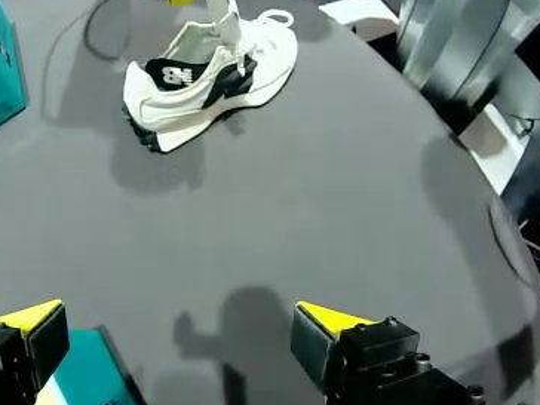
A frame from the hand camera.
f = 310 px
Where along the depth axis is the surface at (377, 214), counting from the camera (mm)? Leave out the unit. 403
Tell which is farther away: the surface at (52, 218) or the surface at (324, 128). surface at (324, 128)
What is the direct line distance between the surface at (451, 114) and the surface at (447, 67) (mm)? Leave out the unit. 188
depth from camera for the surface at (126, 201)
Report lengths in mm. Leave out the unit. 366
Which one is closer up, the surface at (451, 114) or the surface at (447, 67)? surface at (447, 67)
Need depth of the surface at (432, 356) from the camera. Report lengths in mm. Leave out the unit. 340
How far is the surface at (324, 128) to the surface at (52, 218) (mm)? Leave out the unit. 399
Compute the norm of the vector from the surface at (377, 214) to the surface at (126, 201). Report lengths in mm. Leave out the unit. 327
